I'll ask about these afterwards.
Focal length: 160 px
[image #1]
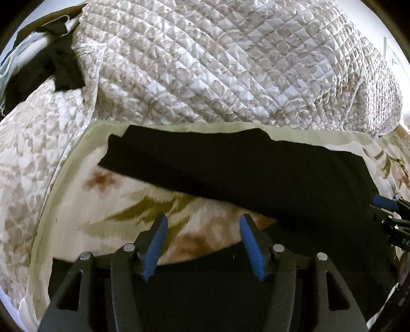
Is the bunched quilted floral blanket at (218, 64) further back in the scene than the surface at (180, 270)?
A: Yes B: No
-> A
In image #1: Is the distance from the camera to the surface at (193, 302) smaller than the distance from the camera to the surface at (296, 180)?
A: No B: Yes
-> B
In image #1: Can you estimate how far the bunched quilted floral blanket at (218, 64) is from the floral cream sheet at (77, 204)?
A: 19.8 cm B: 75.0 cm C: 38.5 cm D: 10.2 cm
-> C
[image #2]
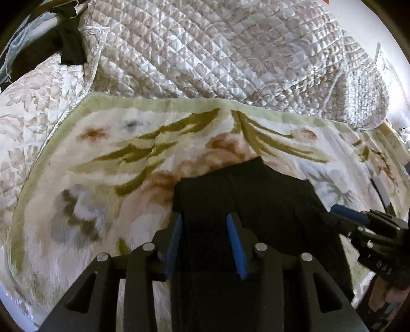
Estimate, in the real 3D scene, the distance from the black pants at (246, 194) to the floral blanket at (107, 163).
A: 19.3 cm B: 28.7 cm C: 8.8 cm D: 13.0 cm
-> A
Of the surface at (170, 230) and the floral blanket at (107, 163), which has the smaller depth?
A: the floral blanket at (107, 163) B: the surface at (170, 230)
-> B
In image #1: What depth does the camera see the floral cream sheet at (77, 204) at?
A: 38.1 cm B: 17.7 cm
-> B
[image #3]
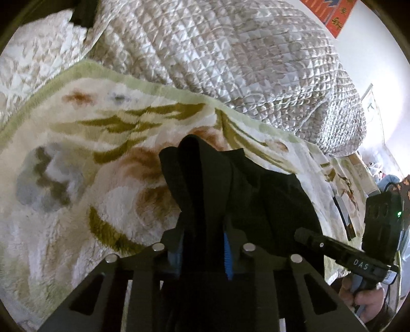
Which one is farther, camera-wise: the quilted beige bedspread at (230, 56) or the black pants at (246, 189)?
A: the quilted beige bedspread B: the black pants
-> A
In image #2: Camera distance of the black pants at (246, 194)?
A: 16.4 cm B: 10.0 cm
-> A
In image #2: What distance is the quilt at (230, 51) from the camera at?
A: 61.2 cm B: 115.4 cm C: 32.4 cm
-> C
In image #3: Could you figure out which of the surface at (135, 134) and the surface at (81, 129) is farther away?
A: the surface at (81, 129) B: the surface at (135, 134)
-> B
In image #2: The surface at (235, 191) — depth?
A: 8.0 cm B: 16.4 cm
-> B
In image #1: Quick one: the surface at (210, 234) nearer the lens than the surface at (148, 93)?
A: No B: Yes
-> B
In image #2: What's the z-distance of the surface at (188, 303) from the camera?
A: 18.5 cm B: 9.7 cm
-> B
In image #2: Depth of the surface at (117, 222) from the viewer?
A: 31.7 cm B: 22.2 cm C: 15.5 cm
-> C
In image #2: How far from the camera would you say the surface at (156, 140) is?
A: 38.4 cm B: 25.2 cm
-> B
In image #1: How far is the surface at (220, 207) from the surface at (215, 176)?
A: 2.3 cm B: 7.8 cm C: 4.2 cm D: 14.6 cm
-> C
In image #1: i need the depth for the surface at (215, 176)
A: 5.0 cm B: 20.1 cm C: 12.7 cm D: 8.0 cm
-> B
